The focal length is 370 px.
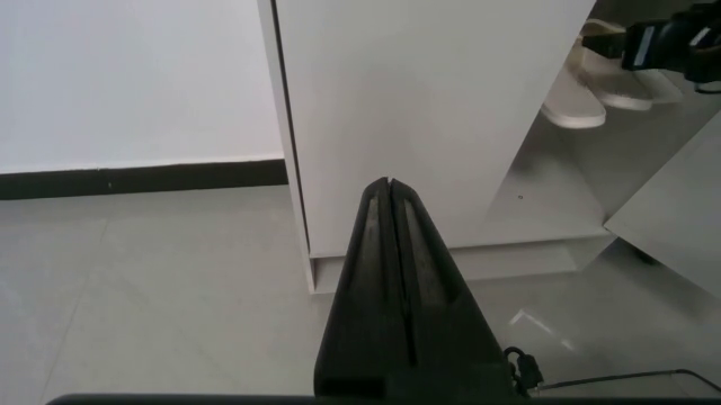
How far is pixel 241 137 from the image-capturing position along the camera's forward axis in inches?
19.41

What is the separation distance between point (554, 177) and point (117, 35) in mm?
513

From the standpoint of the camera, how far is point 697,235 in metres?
0.347

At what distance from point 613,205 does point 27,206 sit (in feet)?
2.504

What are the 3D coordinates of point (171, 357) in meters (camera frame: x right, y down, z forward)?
(-0.213, 0.174, 0.424)

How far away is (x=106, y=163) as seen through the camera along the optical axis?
499 millimetres

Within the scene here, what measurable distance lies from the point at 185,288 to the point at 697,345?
646 mm

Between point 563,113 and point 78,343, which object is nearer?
point 563,113

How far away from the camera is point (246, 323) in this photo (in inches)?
17.65

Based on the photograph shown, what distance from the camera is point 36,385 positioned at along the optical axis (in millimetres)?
406

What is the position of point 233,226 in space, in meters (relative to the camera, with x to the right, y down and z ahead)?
(-0.172, 0.029, 0.518)

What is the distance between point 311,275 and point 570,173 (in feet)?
1.108

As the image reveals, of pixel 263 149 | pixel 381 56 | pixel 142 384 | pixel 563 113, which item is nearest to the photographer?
pixel 381 56

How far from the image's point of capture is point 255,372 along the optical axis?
1.371 feet

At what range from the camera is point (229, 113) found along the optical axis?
46.2cm

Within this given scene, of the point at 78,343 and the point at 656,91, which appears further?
the point at 78,343

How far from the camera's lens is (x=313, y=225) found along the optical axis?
0.332 meters
